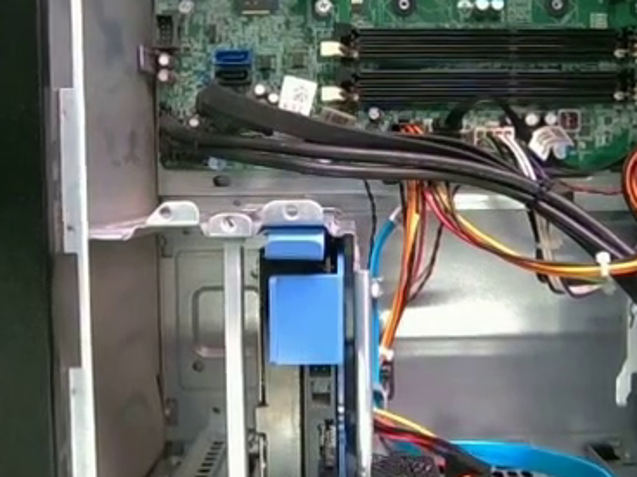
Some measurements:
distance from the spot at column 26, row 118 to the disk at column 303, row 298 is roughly 8.8 centimetres
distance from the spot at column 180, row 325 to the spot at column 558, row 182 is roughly 20.5 centimetres
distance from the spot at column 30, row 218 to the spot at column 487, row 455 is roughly 17.1 centimetres
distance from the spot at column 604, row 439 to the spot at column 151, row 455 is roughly 23.1 centimetres
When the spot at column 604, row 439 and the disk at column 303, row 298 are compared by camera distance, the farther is the spot at column 604, row 439.
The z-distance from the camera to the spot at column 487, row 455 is 24.5 centimetres.
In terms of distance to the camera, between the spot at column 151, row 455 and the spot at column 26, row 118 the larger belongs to the spot at column 151, row 455.
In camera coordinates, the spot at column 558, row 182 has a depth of 33.5 centimetres.
